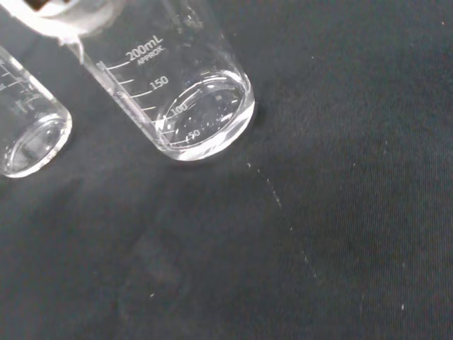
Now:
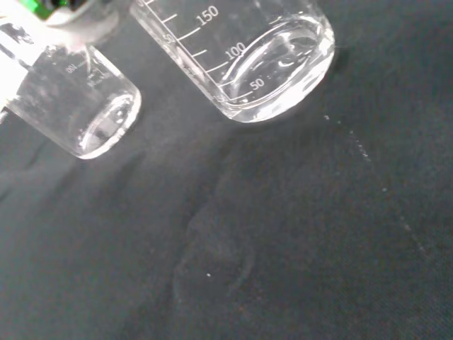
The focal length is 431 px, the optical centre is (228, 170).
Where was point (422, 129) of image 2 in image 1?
[318, 184]
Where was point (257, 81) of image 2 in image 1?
[195, 131]
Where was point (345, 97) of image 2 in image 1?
[263, 149]
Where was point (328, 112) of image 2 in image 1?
[250, 160]
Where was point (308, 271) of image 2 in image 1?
[235, 292]
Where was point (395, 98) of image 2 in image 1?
[299, 156]
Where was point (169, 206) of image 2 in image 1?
[111, 231]
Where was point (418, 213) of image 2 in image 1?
[313, 249]
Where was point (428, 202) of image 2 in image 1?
[320, 241]
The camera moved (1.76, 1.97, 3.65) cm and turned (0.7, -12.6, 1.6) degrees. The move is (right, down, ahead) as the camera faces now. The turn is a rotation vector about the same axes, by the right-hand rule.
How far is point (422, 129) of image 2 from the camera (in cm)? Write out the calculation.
Match in image 1: (318, 184)
Lens distortion: small
Without the rotation = (318, 184) rotated by (-0.7, 12.6, -1.6) degrees = (424, 186)
Shift in y = 186 - 129 = 57 px
Pixels from centre = 186 - 170 = 16 px
Depth = (focal length · move down - pixels from centre · move ahead) / shift = (431 · 1.97 - 16 · 3.65) / 57 = (849.07 - 58.4) / 57 = 790.67 / 57 = 13.9 cm
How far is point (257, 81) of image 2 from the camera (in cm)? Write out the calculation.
Match in image 1: (195, 131)
Lens distortion: small
Without the rotation = (195, 131) rotated by (-0.7, 12.6, -1.6) degrees = (289, 136)
Shift in y = 136 - 81 = 55 px
Pixels from centre = 136 - 170 = -34 px
Depth = (focal length · move down - pixels from centre · move ahead) / shift = (431 · 1.97 - (-34) · 3.65) / 55 = (849.07 - (-124.1)) / 55 = 973.17 / 55 = 17.7 cm
